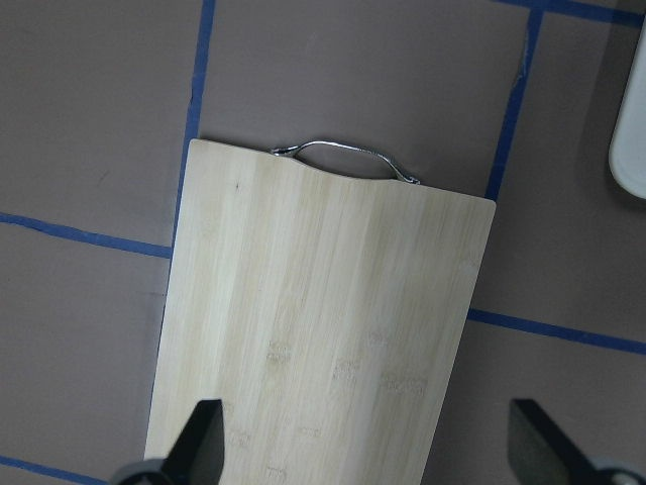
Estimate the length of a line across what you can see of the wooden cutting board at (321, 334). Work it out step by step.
True size ≈ 23.9 cm
Opposite edges: (166, 302), (452, 362)
Apparent size = √((452 − 166)² + (362 − 302)²) = 292 px
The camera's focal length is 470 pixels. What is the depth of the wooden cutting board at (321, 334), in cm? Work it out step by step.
Distance from the camera = focal length × true size ÷ apparent size = 470 × 23.9 ÷ 292 = 38.5 cm
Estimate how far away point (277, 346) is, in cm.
38.7
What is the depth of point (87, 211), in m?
0.394
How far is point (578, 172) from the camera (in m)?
0.357
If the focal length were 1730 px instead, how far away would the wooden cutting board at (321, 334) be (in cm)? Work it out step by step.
Distance from the camera = focal length × true size ÷ apparent size = 1730 × 23.9 ÷ 292 = 141.6 cm
